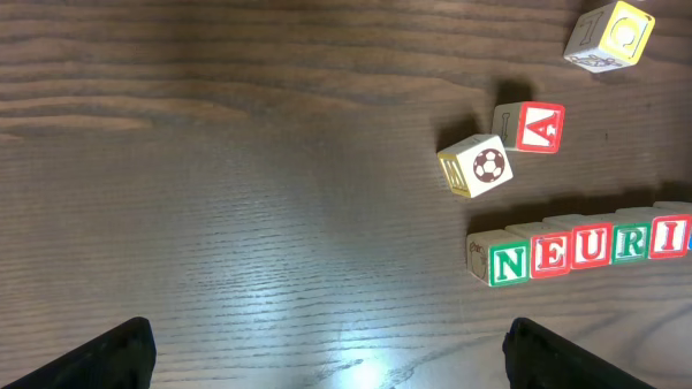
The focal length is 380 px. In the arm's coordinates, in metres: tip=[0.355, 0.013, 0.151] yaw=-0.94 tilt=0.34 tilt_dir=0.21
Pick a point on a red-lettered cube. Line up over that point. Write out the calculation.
Red-lettered cube: at (526, 121)
Going straight down, the gripper lands at: (290, 223)
Gap right in the picture ≈ 0.144 m
Gap up in the picture ≈ 0.068 m
Picture right, in the arm's axes = (cos(yaw), sin(yaw)) = (cos(-0.94), sin(-0.94)) = (0.590, -0.808)
Picture up, in the arm's axes = (-sin(yaw), cos(yaw)) = (0.808, 0.590)
Move = gap right × picture right + gap up × picture up = 0.144 × (0.590, -0.808) + 0.068 × (0.808, 0.590) = (0.140, -0.076) m
Goal = tip + move = (0.355, 0.013) + (0.140, -0.076) = (0.495, -0.063) m
Length of the move = √(0.140² + (-0.076)²) = 0.159 m
Lined up before the move (within 0.02 m)? 0.159 ≥ 0.02, so no
